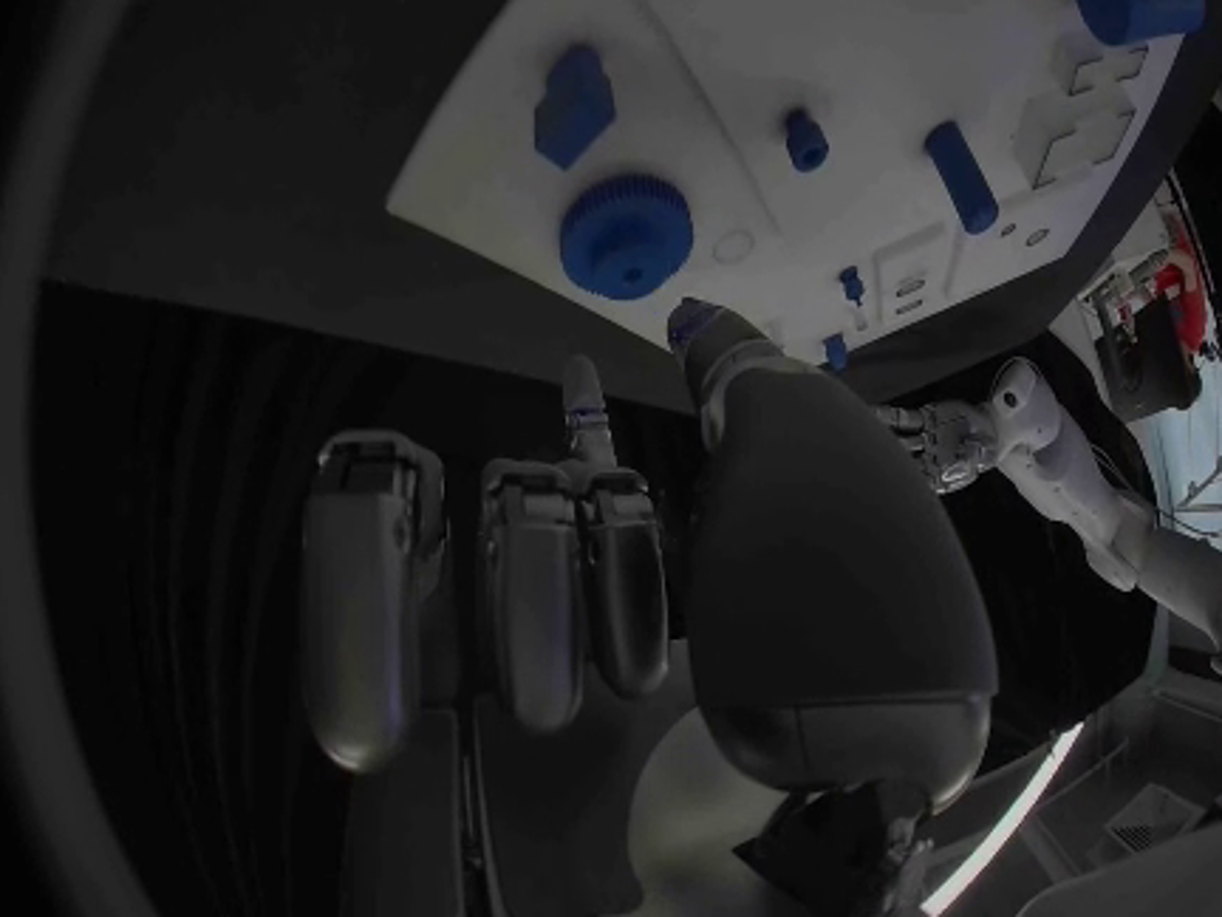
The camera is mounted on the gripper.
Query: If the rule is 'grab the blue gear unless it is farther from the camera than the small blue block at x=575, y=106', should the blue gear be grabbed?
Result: no
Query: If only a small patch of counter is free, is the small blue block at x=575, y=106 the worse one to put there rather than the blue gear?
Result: no
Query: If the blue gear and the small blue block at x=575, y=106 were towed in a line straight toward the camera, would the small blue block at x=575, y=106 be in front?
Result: yes
